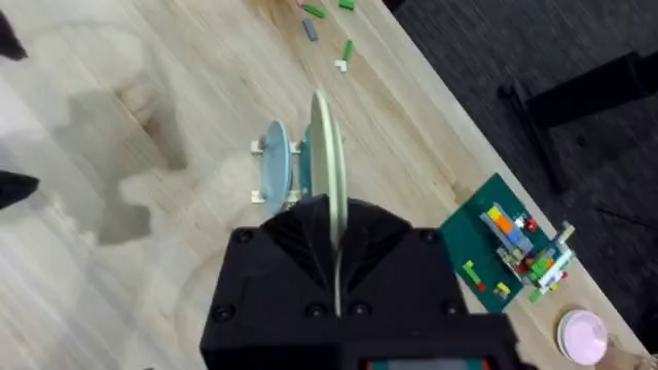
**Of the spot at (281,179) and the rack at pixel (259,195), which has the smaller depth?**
The spot at (281,179), by the look of it.

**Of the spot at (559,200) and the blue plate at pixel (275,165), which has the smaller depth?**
The blue plate at pixel (275,165), by the look of it.

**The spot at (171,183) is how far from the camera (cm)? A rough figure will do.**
It's 49 cm away.

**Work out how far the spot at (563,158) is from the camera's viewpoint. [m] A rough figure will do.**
1.73 m.

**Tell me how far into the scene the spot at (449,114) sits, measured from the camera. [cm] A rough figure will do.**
I'd say 60 cm.

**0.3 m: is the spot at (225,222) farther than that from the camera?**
Yes

